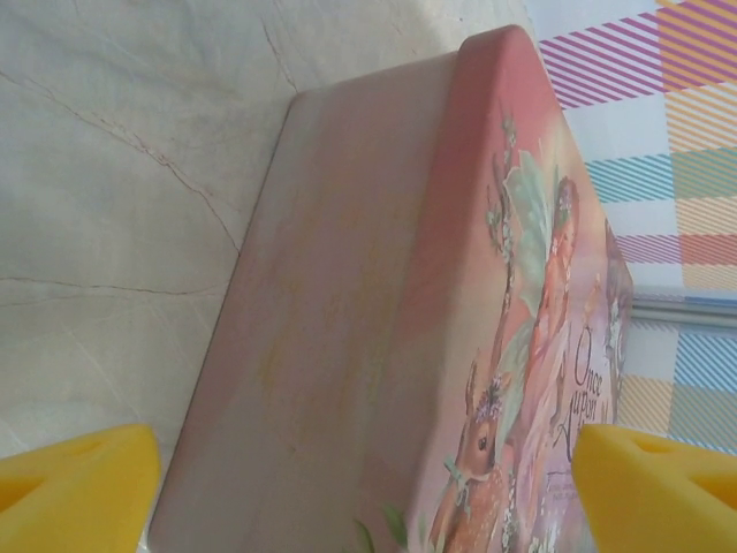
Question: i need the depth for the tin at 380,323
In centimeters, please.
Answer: Depth: 11.2 centimeters.

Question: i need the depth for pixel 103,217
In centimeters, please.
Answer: Depth: 12.2 centimeters.

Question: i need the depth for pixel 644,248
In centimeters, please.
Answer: Depth: 64.2 centimeters.

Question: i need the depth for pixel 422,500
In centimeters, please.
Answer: Depth: 9.3 centimeters.

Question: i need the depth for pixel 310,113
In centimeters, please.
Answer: Depth: 15.7 centimeters.

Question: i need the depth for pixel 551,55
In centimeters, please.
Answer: Depth: 39.8 centimeters.

